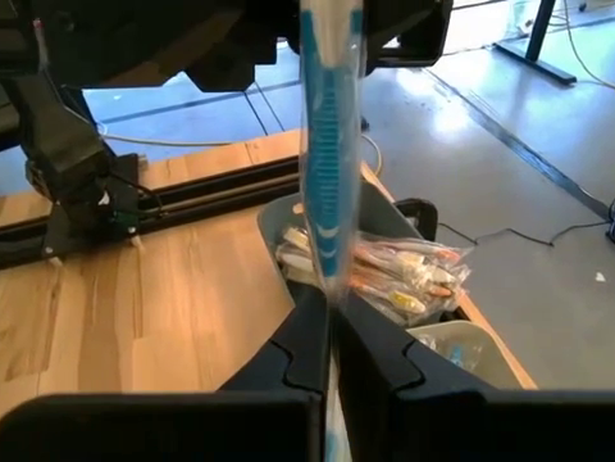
I need to know which is nearer the camera, point (147, 240) or point (121, 105).
point (147, 240)
I need to know which is nearer the camera, point (465, 149) or point (137, 238).
point (137, 238)
I need to know which is nearer the camera, point (588, 134) or point (395, 275).
point (395, 275)
